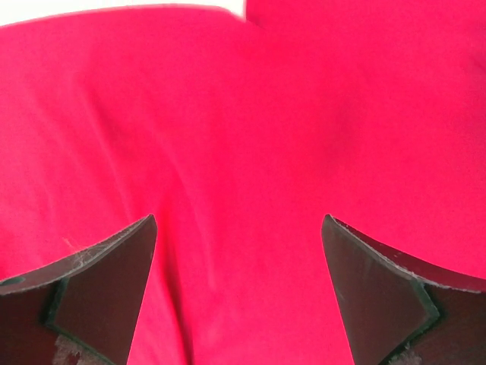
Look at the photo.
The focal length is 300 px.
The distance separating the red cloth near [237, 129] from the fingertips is 131 millimeters.
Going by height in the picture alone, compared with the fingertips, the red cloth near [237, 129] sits higher.
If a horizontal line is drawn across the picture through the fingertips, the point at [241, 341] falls below it.
